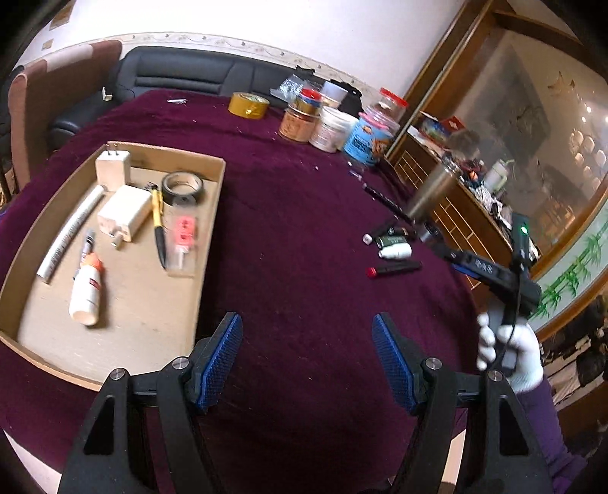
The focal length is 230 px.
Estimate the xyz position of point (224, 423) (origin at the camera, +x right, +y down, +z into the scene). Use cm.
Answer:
(-6.4, 13.2, 14.1)

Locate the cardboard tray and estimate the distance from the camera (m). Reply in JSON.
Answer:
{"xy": [213, 212], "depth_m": 0.229}

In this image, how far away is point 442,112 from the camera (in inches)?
46.29

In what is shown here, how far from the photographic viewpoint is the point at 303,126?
49.8cm

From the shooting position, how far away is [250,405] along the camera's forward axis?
161 mm

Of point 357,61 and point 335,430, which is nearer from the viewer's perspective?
point 335,430

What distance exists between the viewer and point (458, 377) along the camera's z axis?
0.066m

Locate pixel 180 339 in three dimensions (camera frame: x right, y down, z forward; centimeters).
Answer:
(-10.6, 7.0, 16.9)

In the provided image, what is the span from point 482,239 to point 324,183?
86.7cm

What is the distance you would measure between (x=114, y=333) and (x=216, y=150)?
1.147 feet

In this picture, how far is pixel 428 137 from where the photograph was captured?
115.6 cm

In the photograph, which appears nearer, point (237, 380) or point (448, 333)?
point (237, 380)

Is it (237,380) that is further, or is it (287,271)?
(287,271)

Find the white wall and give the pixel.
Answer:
(304, 34)

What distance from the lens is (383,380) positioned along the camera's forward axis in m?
0.225

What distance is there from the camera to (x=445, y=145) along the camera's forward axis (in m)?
1.166

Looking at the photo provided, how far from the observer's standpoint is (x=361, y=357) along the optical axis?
0.235 metres

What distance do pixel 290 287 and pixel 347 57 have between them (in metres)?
1.845

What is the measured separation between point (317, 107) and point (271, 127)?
14.1 centimetres

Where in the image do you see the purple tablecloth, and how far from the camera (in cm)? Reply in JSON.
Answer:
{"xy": [296, 236], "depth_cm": 31.5}

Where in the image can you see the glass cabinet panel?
[539,125]
